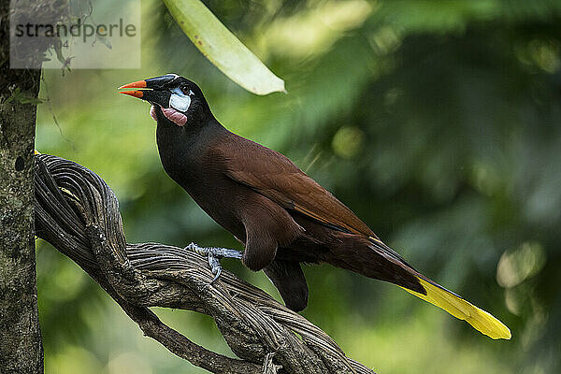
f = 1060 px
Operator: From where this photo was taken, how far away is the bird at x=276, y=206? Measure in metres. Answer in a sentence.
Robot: Relative to the camera, the bird at x=276, y=206 sits at a depth of 1.052 metres.
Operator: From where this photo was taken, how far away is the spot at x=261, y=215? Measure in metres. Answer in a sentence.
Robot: Relative to the camera, the spot at x=261, y=215 sits at a depth of 1.036 metres.
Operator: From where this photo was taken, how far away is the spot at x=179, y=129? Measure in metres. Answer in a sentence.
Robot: Relative to the camera, the spot at x=179, y=129 sits at a depth of 1.008 metres.
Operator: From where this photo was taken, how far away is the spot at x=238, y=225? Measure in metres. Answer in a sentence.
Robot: Relative to the camera, the spot at x=238, y=225 sits at a depth of 1.057 metres.
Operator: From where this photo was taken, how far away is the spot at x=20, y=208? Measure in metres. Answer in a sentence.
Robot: Relative to the camera, the spot at x=20, y=208 sits at a depth of 0.903 metres.
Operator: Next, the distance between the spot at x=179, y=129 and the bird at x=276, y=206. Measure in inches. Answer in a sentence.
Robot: The estimated distance from the bird at x=276, y=206 to the spot at x=179, y=129 is 5.0 inches.
